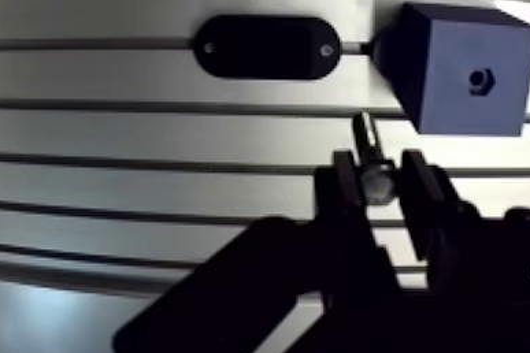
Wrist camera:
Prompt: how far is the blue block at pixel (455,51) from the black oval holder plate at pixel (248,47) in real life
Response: 14.0 cm.

